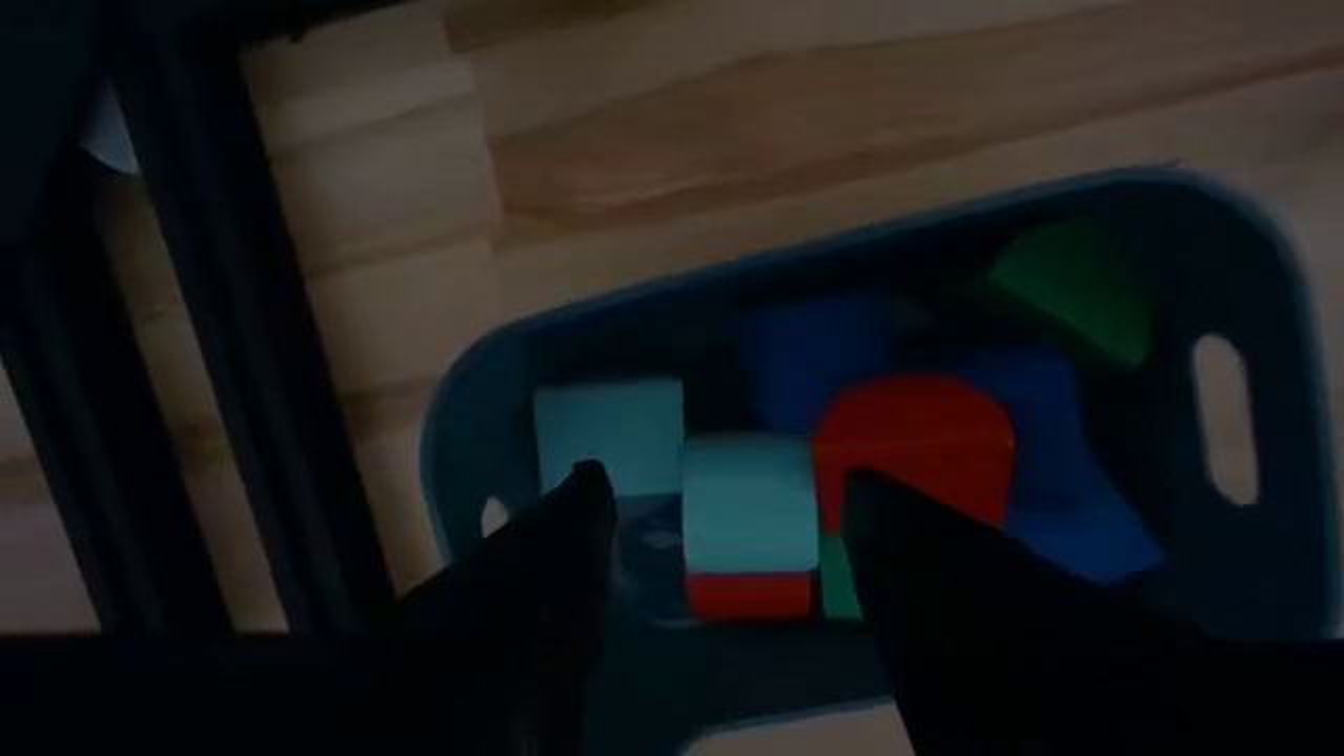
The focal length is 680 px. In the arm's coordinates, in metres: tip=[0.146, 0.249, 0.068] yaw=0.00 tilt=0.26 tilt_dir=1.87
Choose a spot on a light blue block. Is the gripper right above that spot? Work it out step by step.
Light blue block: pixel (748, 490)
Where the gripper would land: (738, 449)
Error right in the picture ≈ 0.003 m
Error up in the picture ≈ -0.008 m
Picture right, in the arm's axes = (cos(yaw), sin(yaw)) = (cos(0.00), sin(0.00)) = (1.000, 0.000)
Picture up, in the arm's axes = (-sin(yaw), cos(yaw)) = (0.000, 1.000)
Move = error right × picture right + error up × picture up = 0.003 × (1.000, 0.000) + (-0.008) × (0.000, 1.000) = (0.003, -0.008) m
New position = tip + move = (0.146, 0.249) + (0.003, -0.008) = (0.149, 0.241) m
Length of the move = √(0.003² + (-0.008)²) = 0.009 m
Lined up (within 0.02 m)? 0.009 < 0.02, so yes
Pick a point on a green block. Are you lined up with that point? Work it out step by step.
Green block: pixel (1057, 282)
Where the gripper would land: (738, 449)
Error right in the picture ≈ 0.063 m
Error up in the picture ≈ 0.036 m
Picture right, in the arm's axes = (cos(yaw), sin(yaw)) = (cos(0.00), sin(0.00)) = (1.000, 0.000)
Picture up, in the arm's axes = (-sin(yaw), cos(yaw)) = (0.000, 1.000)
Move = error right × picture right + error up × picture up = 0.063 × (1.000, 0.000) + 0.036 × (0.000, 1.000) = (0.063, 0.036) m
New position = tip + move = (0.146, 0.249) + (0.063, 0.036) = (0.209, 0.285) m
Length of the move = √(0.063² + 0.036²) = 0.073 m
Lined up (within 0.02 m)? 0.073 ≥ 0.02, so no
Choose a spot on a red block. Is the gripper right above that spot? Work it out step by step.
Red block: pixel (912, 427)
Where the gripper would land: (738, 449)
Error right in the picture ≈ 0.035 m
Error up in the picture ≈ 0.007 m
Picture right, in the arm's axes = (cos(yaw), sin(yaw)) = (cos(0.00), sin(0.00)) = (1.000, 0.000)
Picture up, in the arm's axes = (-sin(yaw), cos(yaw)) = (0.000, 1.000)
Move = error right × picture right + error up × picture up = 0.035 × (1.000, 0.000) + 0.007 × (0.000, 1.000) = (0.035, 0.007) m
New position = tip + move = (0.146, 0.249) + (0.035, 0.007) = (0.181, 0.256) m
Length of the move = √(0.035² + 0.007²) = 0.036 m
Lined up (within 0.02 m)? 0.036 ≥ 0.02, so no
